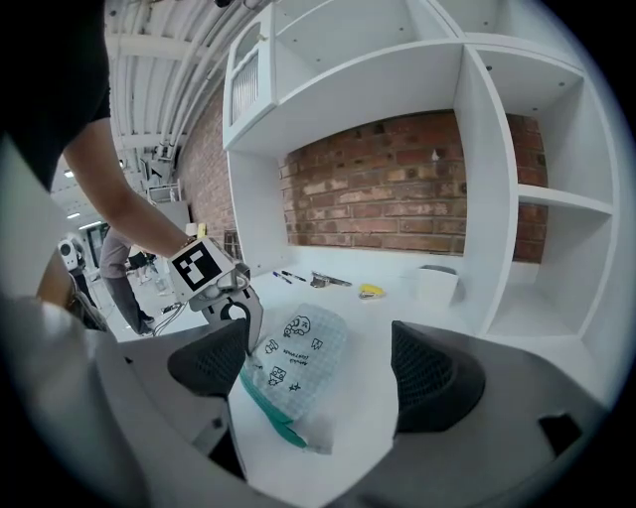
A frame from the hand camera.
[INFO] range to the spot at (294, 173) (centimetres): 67.6
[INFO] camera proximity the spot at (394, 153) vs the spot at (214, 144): spot at (394, 153)
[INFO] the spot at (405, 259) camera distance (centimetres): 42.6
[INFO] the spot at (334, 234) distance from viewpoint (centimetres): 65.1
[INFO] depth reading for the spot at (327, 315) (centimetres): 21.7
